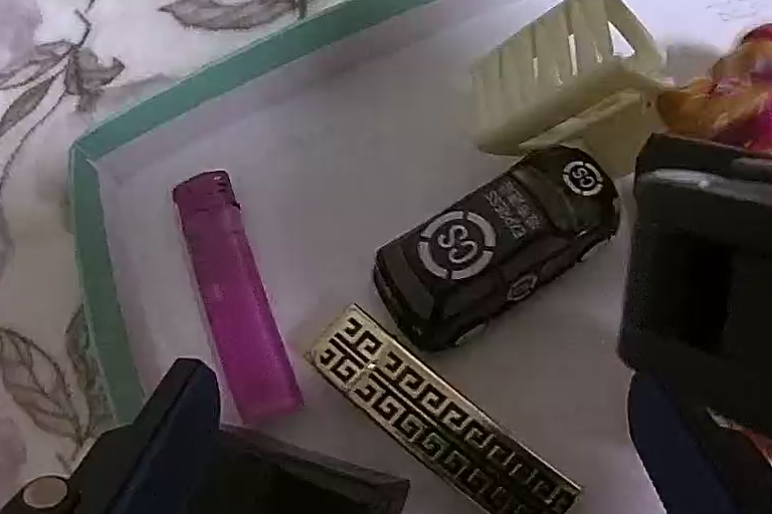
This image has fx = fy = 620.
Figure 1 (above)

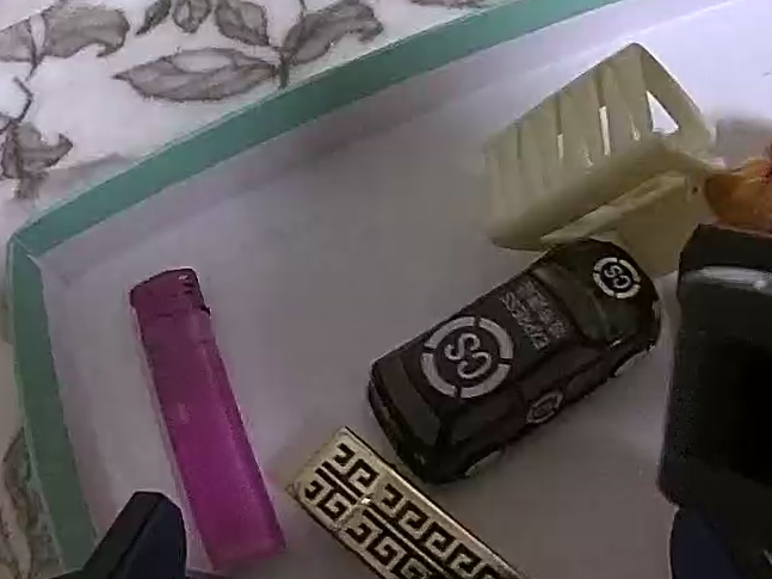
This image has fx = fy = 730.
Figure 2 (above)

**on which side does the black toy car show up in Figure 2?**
Right

